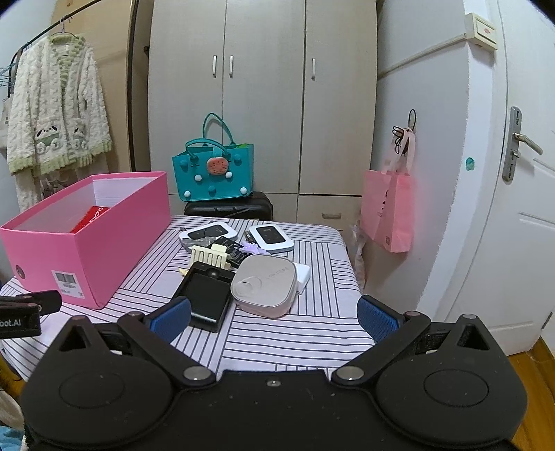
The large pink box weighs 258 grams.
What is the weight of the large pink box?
The large pink box weighs 258 grams.
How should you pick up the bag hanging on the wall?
Lift it gently by its handles
Of the pink bag near (390,211) and the spot at (232,74), which is a longer way from the camera? Reply in plain English.
The spot at (232,74) is further.
What's the range from the camera to the spot at (350,170)? Reply in plain English.
I'd estimate 118.7 cm.
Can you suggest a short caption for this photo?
Gripper facing a cluttered striped table
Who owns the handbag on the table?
Can't tell from the photo
Pick the nearer of the spot at (476,230) and the teal tote bag near (213,173). Reply in plain English.
The spot at (476,230) is closer.
Checking: how far is the black case near (206,293) from my camera right now? Reply in plain English.
I'd estimate 29.6 cm.
